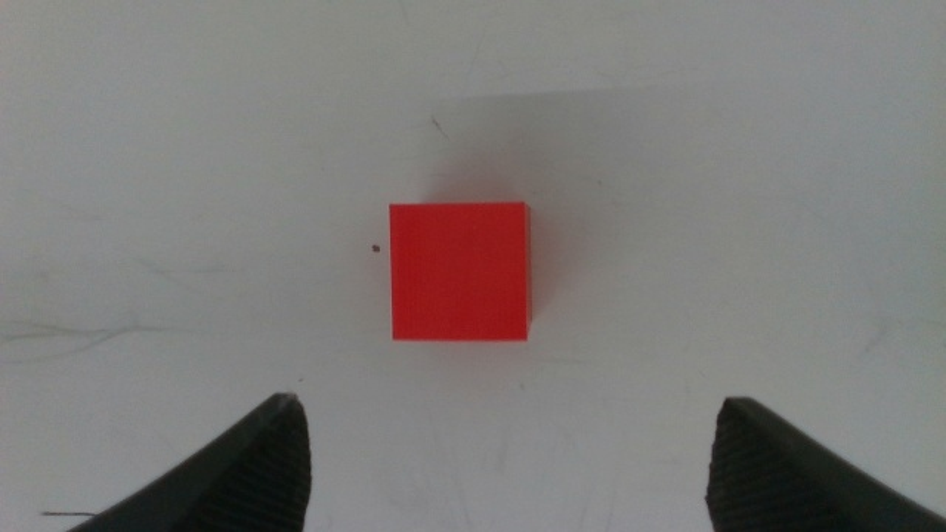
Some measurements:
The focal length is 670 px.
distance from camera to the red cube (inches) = 9.6
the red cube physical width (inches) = 2.0
